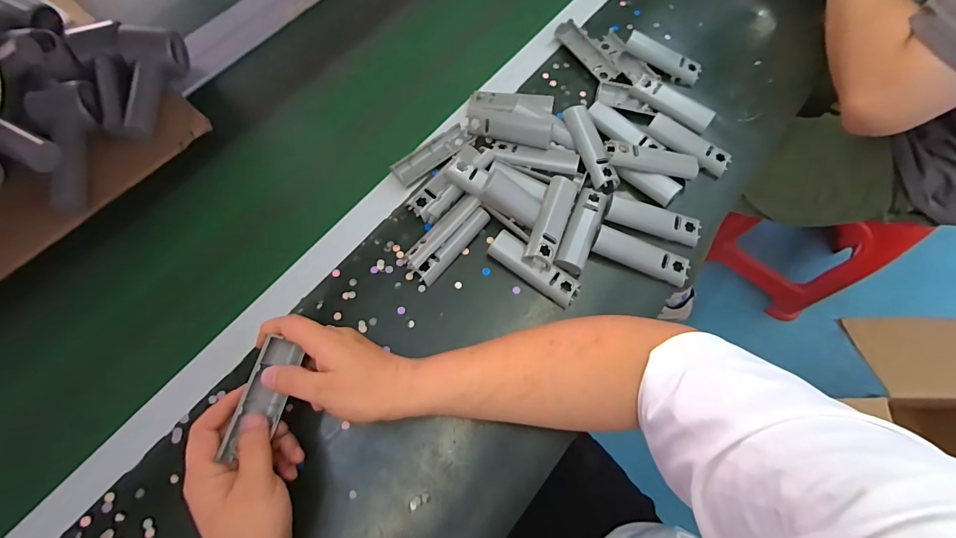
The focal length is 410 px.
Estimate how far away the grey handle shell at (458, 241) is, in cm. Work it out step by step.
Edge pixels: (485, 210), (421, 279)
Actual span ≈ 10.2 cm
Apparent span = √((485 − 421)² + (279 − 210)²) = 94 px
Depth = focal length × actual span ÷ apparent span = 410 × 10.2 ÷ 94 = 44.5 cm
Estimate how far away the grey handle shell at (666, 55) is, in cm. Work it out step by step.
Edge pixels: (626, 40), (698, 78)
Actual span ≈ 10.7 cm
Apparent span = √((698 − 626)² + (78 − 40)²) = 81 px
Depth = focal length × actual span ÷ apparent span = 410 × 10.7 ÷ 81 = 54.2 cm
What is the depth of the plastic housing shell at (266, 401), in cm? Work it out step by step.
Edge pixels: (289, 340), (234, 466)
Actual span ≈ 11.5 cm
Apparent span = √((289 − 234)² + (466 − 340)²) = 137 px
Depth = focal length × actual span ÷ apparent span = 410 × 11.5 ÷ 137 = 34.4 cm
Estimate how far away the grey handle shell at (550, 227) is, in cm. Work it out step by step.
Edge pixels: (566, 177), (536, 261)
Actual span ≈ 9.5 cm
Apparent span = √((566 − 536)² + (261 − 177)²) = 89 px
Depth = focal length × actual span ÷ apparent span = 410 × 9.5 ÷ 89 = 43.8 cm
